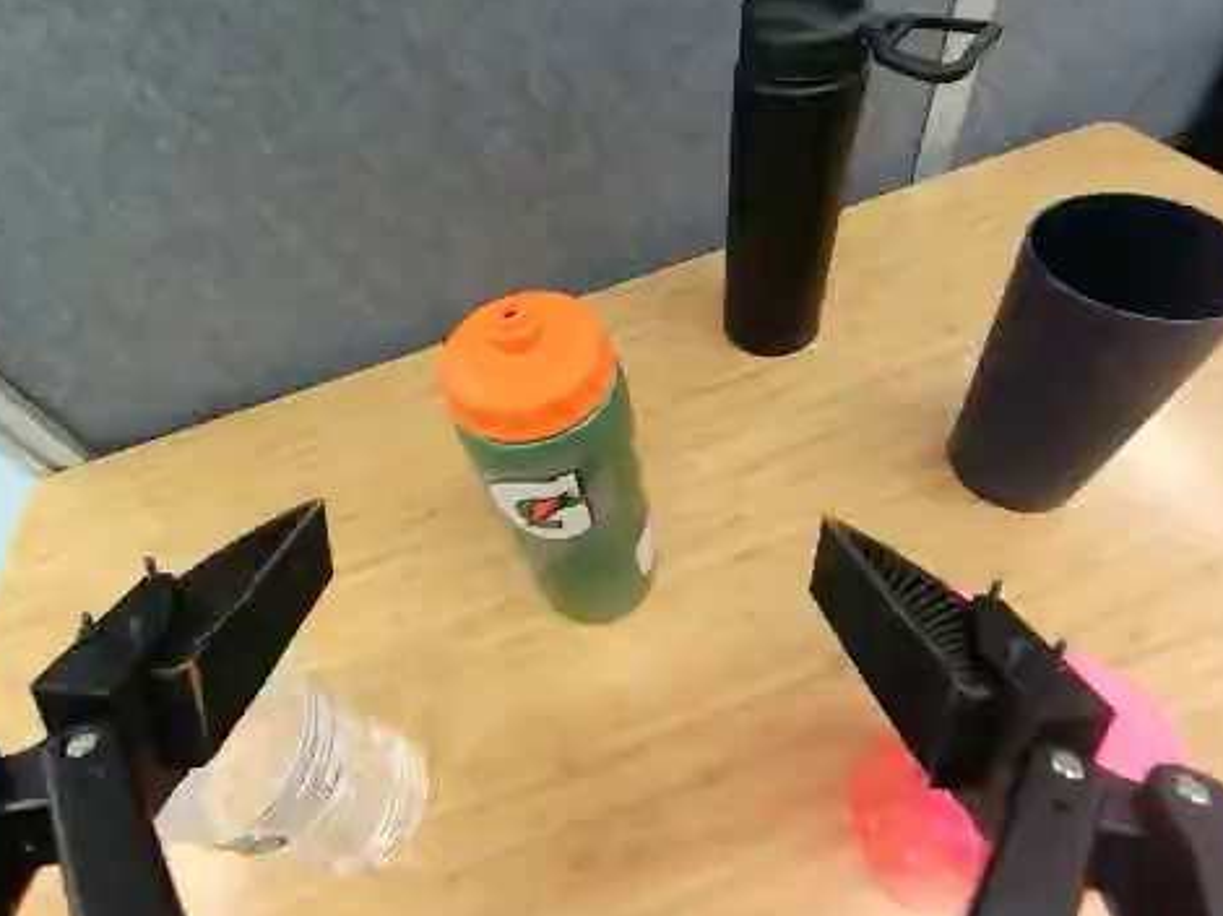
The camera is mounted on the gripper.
Input: 20 centimeters: is the dark cup wider than that?
Output: No.
Input: If I'm looking through this camera, how far away is the dark cup, in cm? Roughly is fine. Leave out the unit.
Output: 27
Input: Need depth of the black bottle from the camera. Report lengths in cm. Roughly is fine. Leave out the unit.
Output: 36
